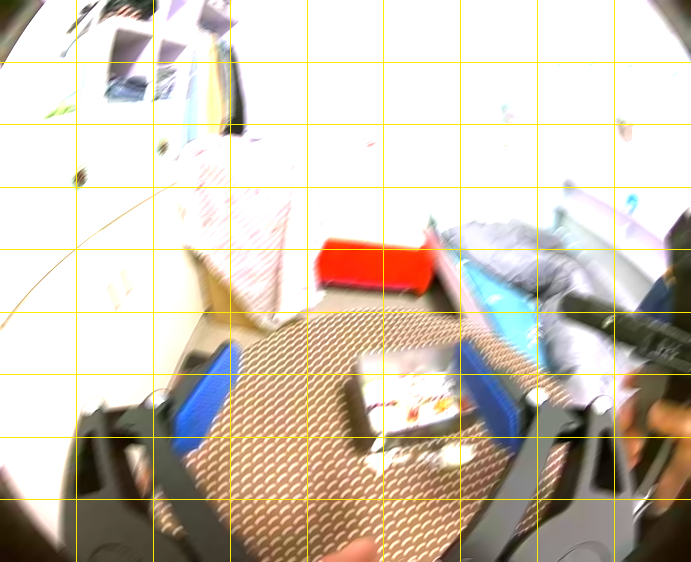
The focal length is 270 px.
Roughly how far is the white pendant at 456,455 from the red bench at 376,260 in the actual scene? around 51 inches
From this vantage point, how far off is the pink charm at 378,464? around 8 inches
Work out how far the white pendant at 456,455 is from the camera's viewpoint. around 9 inches
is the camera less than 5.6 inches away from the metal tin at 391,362 no
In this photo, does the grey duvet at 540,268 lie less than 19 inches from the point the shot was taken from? no
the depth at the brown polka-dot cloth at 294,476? around 8 inches
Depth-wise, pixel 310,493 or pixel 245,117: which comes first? pixel 310,493
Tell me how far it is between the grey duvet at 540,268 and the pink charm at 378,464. around 46 inches
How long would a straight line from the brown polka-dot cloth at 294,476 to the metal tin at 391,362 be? around 7 inches
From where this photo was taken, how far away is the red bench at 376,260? around 58 inches
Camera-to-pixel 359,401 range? around 9 inches
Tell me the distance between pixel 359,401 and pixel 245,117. around 58 inches
